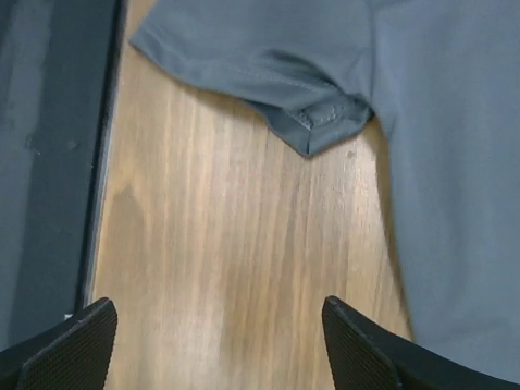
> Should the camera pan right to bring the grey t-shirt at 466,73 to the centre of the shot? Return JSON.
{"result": "yes"}
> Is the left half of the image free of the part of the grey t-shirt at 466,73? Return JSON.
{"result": "yes"}
